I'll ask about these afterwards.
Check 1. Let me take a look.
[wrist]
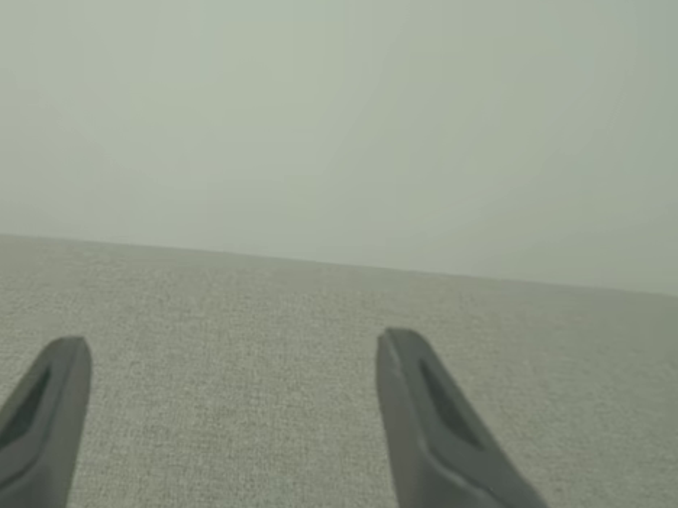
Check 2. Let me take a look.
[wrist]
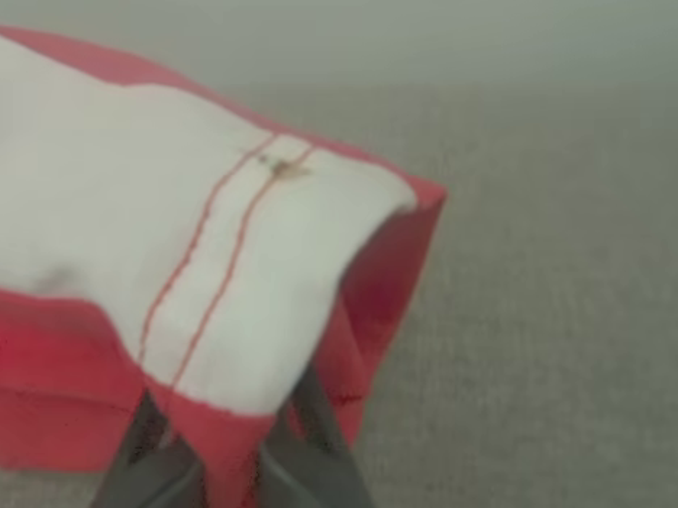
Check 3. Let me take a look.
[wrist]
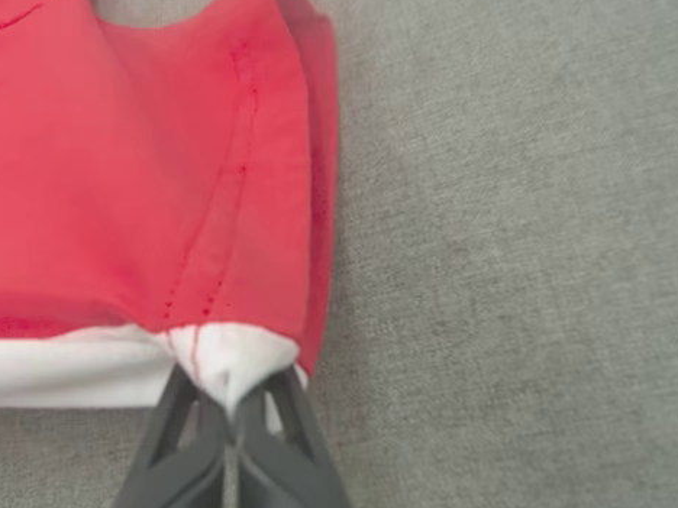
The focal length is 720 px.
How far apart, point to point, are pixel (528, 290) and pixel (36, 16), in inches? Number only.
7.3
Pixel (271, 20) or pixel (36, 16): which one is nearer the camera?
pixel (271, 20)
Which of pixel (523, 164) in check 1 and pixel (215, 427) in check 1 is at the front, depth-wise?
pixel (215, 427) in check 1
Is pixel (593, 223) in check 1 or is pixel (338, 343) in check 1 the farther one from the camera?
pixel (593, 223) in check 1
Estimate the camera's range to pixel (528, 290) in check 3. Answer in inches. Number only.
5.9
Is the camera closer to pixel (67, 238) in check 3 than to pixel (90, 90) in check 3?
Yes
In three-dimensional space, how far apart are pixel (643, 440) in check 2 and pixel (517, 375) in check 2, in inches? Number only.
1.1
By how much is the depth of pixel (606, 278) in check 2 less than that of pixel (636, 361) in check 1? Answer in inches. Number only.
10.0
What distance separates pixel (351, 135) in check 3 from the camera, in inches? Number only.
7.2
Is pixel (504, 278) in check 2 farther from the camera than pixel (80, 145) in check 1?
No
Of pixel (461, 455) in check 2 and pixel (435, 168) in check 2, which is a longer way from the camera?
pixel (435, 168) in check 2
